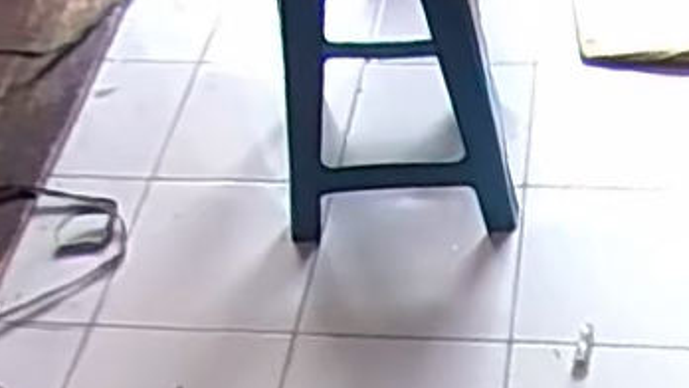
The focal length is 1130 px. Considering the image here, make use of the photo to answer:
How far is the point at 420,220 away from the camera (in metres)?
1.75

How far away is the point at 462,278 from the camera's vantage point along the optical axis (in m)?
1.66

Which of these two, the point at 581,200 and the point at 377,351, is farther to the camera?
the point at 581,200

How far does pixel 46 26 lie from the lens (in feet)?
7.88

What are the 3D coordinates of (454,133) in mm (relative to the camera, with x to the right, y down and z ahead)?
(185, -101, 1880)

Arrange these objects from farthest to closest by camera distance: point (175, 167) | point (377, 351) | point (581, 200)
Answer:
point (175, 167), point (581, 200), point (377, 351)

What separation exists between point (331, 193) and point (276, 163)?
42.6 centimetres

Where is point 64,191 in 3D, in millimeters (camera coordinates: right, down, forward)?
(-466, -4, 1938)

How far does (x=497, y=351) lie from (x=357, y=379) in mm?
204

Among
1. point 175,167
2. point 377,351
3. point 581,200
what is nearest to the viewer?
point 377,351

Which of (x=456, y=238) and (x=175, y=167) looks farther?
(x=175, y=167)

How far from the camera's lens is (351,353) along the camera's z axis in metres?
1.60

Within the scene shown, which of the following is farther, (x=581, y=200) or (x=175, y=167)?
(x=175, y=167)

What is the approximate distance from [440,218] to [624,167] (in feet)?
1.04

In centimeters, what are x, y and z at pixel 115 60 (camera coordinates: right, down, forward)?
(-42.6, -25.0, 216.8)

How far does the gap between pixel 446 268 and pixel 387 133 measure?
385 millimetres

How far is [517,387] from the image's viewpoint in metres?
1.50

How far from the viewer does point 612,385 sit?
1.48 meters

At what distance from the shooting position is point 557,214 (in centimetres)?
175.2

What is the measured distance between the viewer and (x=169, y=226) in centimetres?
182.4

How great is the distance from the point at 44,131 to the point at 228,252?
48.9 centimetres

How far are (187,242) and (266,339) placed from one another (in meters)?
0.26

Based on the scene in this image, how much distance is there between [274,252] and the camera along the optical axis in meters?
1.75
